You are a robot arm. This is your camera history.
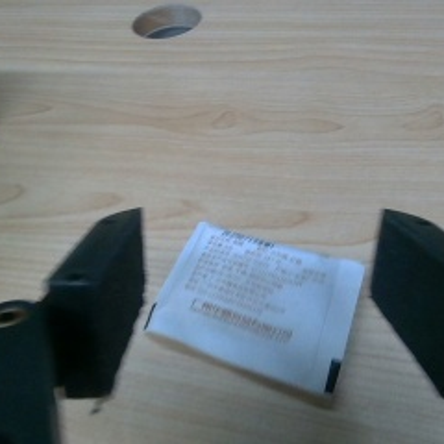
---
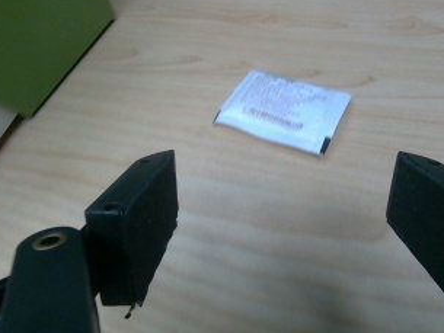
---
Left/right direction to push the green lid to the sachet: right.
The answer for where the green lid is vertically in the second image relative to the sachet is up.
